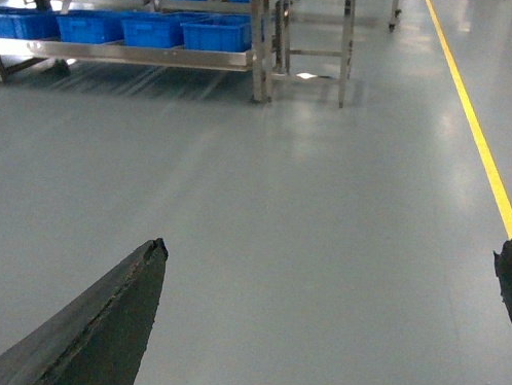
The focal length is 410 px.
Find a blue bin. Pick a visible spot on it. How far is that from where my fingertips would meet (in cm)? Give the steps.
Where the fingertips would meet: pixel (328, 252), depth ≈ 10.1 cm
Blue bin: pixel (224, 33), depth ≈ 234.0 cm
Forward = object depth − fingertip depth = 234.0 − 10.1 = 223.9 cm
Right of the fingertips ≈ -39.0 cm
Down from the fingertips ≈ -73.7 cm
Distance = √(forward² + right² + down²) = √(223.9² + (-39.0)² + (-73.7)²) = 238.9 cm
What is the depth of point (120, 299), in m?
0.077
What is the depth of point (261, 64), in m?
2.519
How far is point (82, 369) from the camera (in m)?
0.066
